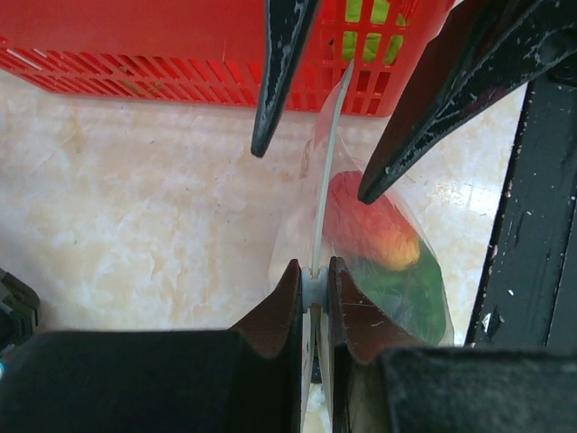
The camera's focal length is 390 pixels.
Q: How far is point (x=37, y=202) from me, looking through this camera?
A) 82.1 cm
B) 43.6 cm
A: B
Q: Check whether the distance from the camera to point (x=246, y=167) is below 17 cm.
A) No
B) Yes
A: A
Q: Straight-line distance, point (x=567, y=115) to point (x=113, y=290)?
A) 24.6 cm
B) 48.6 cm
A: B
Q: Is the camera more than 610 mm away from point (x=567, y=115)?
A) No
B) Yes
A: A
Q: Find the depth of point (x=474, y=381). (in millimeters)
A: 30 mm
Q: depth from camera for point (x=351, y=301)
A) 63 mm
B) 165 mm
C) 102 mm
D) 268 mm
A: C
